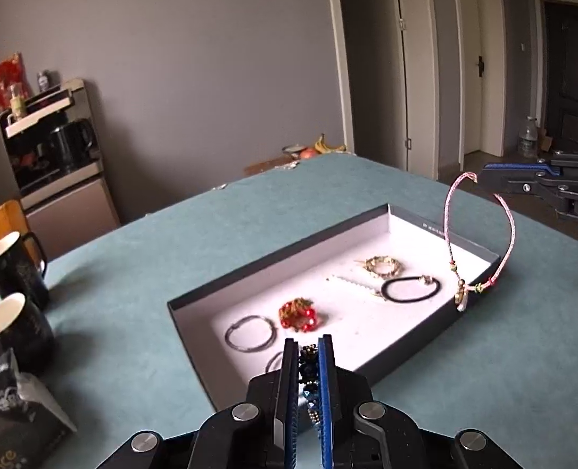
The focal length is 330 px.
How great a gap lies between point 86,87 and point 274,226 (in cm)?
121.0

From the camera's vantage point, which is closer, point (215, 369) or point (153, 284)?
point (215, 369)

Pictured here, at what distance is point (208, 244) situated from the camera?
1.548 ft

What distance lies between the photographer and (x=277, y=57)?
4.861 ft

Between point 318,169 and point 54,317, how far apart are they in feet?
1.861

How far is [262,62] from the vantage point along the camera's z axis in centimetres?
145.5

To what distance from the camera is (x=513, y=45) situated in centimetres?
237.5

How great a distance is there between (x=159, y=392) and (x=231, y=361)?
7.4 centimetres

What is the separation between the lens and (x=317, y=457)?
188mm

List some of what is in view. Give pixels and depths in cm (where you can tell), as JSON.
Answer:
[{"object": "tissue pack", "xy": [1, 443]}, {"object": "shallow dark box", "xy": [198, 342], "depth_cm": 29.9}, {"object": "gold bracelet", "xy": [383, 265]}, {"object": "pink cord bracelet", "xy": [480, 236]}, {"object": "black band", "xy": [411, 287]}]

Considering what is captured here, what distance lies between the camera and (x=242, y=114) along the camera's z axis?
1.521 meters

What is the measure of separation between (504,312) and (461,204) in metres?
0.245

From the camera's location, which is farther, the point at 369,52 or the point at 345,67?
the point at 369,52

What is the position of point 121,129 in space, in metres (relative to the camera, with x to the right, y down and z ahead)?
(-0.733, -0.472, 1.252)

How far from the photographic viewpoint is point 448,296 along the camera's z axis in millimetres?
300

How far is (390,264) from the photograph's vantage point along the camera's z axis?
357 mm

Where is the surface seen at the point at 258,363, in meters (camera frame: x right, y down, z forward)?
(-0.028, 0.112, 0.268)

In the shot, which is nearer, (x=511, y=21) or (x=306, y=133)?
(x=306, y=133)
